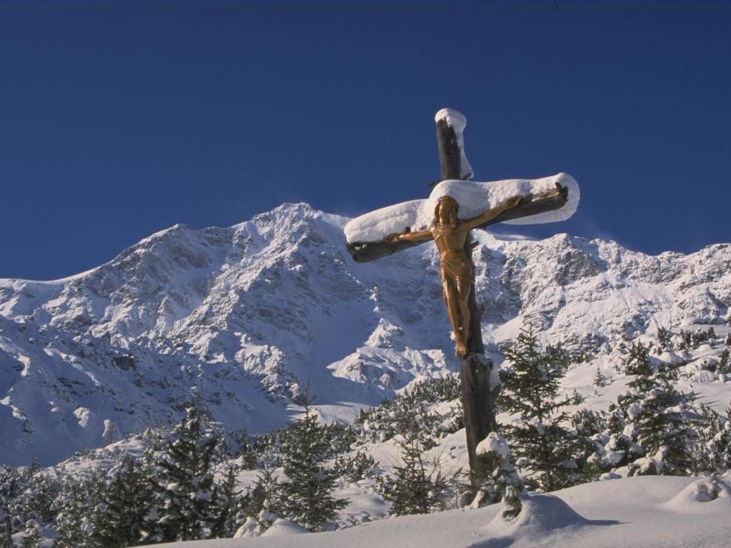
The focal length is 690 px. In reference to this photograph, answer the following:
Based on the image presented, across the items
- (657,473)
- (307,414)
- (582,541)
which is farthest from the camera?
(307,414)

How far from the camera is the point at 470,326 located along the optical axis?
16.5 ft

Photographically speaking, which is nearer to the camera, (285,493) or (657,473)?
(657,473)

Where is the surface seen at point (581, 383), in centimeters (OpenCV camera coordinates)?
(1132, 575, 3614)

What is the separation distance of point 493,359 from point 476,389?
0.37m

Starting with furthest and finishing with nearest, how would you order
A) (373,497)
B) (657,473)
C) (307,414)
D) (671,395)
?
(373,497) > (307,414) > (671,395) > (657,473)

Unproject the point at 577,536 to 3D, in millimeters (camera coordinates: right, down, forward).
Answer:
(998, 1236, 3247)

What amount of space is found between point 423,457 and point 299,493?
472 inches

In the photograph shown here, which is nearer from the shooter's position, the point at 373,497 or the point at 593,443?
the point at 593,443

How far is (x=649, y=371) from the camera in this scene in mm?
14328

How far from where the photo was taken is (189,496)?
14.8 metres

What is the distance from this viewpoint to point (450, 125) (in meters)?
5.46

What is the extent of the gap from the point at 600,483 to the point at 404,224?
2.46 m

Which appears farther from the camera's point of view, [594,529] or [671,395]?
[671,395]

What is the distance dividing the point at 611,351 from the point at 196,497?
1529 inches

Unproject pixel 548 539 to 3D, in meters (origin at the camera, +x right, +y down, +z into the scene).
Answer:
(0.86, 1.25, 3.24)

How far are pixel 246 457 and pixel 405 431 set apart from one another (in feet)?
137

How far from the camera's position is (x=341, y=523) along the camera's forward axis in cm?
1832

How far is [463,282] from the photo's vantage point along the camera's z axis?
16.6 ft

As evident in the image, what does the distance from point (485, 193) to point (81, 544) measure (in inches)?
780

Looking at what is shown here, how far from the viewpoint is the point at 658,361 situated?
19150 mm

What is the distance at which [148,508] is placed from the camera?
15.6 m

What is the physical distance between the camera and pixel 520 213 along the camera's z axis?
16.4 ft
